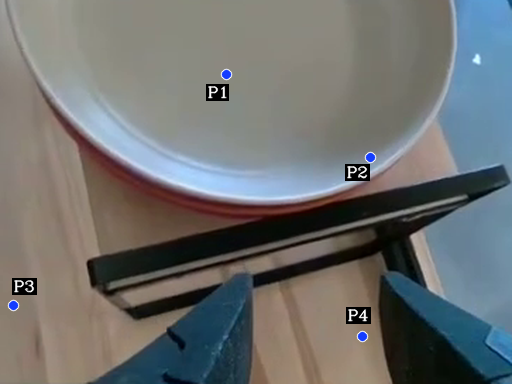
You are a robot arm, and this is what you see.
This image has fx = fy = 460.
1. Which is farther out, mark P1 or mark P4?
Mark P4.
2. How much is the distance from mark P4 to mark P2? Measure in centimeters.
21.2 cm.
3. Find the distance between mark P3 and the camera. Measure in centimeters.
33.1 cm.
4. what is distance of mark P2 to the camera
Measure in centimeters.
20.9 cm.
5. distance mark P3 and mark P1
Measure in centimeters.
23.8 cm.
